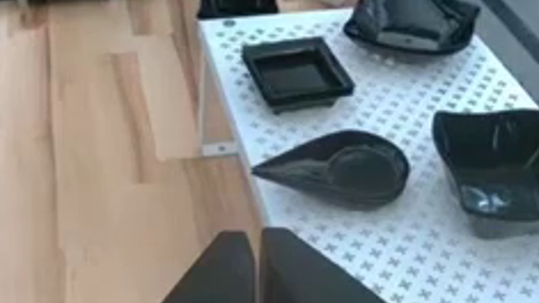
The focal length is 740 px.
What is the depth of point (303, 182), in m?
0.44
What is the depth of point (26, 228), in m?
0.61
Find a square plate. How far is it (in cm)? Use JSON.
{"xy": [294, 72], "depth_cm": 53.6}
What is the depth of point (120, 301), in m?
0.56
